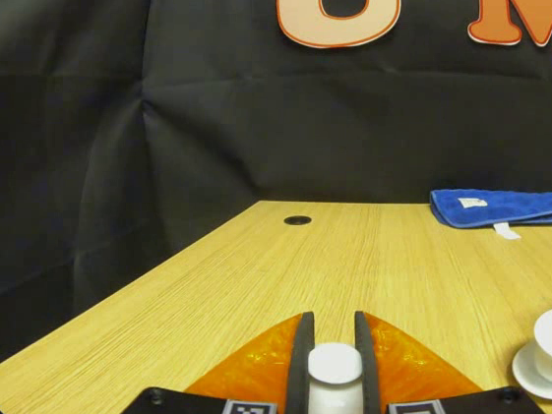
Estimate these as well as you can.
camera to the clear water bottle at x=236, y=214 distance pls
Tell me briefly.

There isn't a clear water bottle in this view.

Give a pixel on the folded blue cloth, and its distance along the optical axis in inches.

x=515, y=208, 19.2 in

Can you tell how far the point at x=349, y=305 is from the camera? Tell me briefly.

Somewhere near 13.0 in.

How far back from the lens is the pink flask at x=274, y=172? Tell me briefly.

I'd need a view that shows the pink flask, and this one doesn't.

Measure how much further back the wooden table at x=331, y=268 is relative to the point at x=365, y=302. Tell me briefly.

3.7 in.

